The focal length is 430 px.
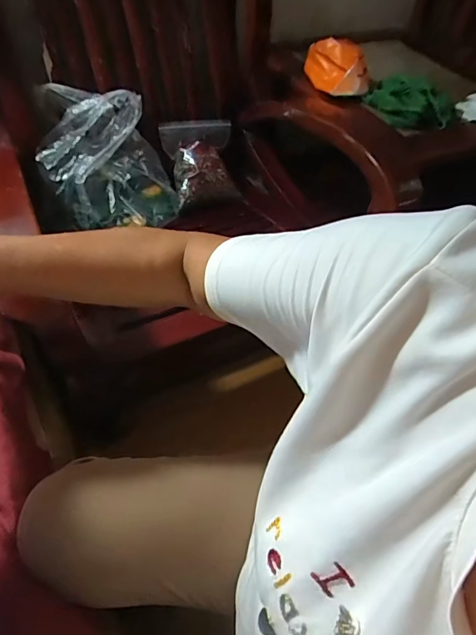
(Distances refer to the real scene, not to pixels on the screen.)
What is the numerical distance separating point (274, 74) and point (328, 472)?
34.04 inches

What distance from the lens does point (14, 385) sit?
551 millimetres

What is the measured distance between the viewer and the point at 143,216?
938mm

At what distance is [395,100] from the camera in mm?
829

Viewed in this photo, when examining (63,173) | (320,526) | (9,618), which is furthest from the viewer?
(63,173)

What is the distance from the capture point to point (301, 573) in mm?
277

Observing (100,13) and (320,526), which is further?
(100,13)

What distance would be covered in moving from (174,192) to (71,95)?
275 millimetres

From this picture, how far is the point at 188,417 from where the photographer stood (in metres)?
1.010

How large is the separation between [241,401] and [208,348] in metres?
0.282

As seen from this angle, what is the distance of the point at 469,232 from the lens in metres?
0.224

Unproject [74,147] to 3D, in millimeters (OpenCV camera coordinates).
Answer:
(-320, -332, 845)

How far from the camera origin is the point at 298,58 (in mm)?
1000

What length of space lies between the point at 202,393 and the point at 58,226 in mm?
482

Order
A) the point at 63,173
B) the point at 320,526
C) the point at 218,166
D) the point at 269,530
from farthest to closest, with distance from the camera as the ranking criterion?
the point at 218,166
the point at 63,173
the point at 269,530
the point at 320,526

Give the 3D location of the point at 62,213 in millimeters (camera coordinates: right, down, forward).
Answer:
(-358, -212, 878)

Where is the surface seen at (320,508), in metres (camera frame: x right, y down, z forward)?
(0.052, 0.121, 0.273)

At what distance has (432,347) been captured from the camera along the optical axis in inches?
8.61

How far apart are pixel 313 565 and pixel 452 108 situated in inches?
34.10

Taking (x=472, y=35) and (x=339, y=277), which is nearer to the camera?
(x=339, y=277)

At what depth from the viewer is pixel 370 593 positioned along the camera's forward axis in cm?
23.8

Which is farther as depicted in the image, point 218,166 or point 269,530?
point 218,166

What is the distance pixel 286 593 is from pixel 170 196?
86.2 cm
